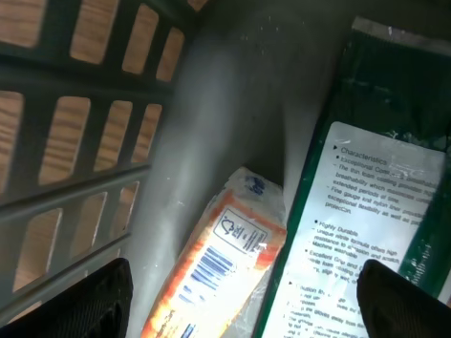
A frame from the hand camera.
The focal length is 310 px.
In 3D, how far are the fingertips from the green packet in centimetres? Tell me briefly.
=> 10.7 cm, roughly.
